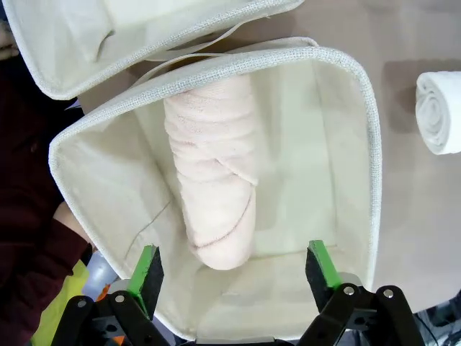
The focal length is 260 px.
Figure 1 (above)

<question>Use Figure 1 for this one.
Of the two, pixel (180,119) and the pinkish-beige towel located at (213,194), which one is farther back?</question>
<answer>The pinkish-beige towel located at (213,194).</answer>
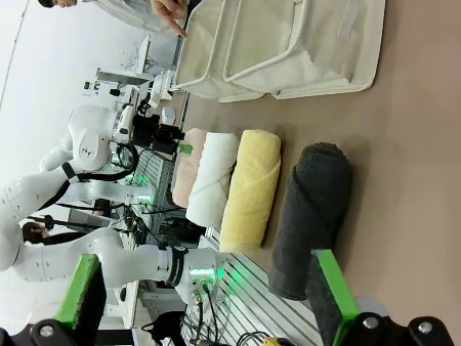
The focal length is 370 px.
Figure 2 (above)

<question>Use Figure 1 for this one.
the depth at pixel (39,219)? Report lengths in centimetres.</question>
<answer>35 centimeters.</answer>
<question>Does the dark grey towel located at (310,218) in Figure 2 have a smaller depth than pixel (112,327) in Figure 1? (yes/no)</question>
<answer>No.</answer>
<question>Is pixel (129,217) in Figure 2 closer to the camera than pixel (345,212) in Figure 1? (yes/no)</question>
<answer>No.</answer>
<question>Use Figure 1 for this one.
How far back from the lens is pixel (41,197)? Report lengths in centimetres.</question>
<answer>36 centimeters.</answer>
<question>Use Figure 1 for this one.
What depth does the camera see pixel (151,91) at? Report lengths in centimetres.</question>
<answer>13 centimeters.</answer>
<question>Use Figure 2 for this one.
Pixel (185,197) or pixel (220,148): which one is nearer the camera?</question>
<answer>Pixel (220,148).</answer>
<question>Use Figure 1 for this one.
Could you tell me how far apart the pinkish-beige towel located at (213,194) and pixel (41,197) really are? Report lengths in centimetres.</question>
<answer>32 centimeters.</answer>
